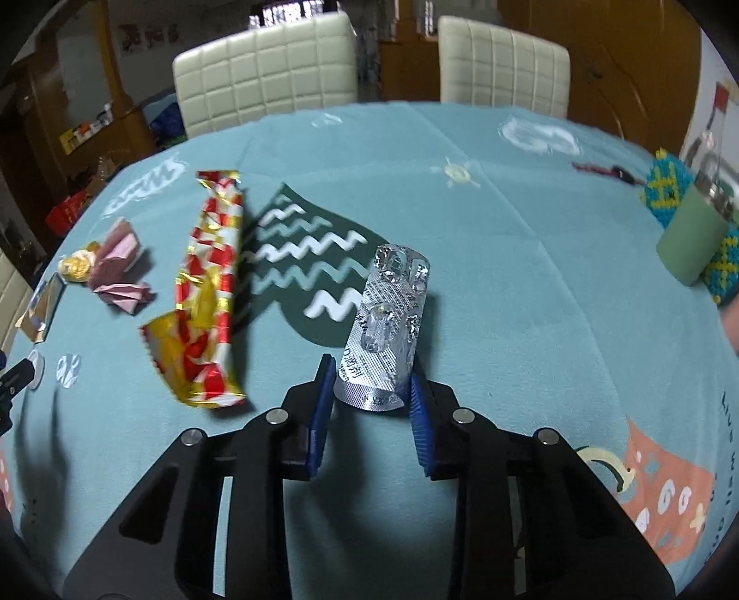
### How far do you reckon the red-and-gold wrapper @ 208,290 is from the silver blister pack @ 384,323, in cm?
10.6 cm

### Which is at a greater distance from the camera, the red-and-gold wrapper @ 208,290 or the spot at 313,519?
the red-and-gold wrapper @ 208,290

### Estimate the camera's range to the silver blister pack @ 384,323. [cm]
11.7 cm

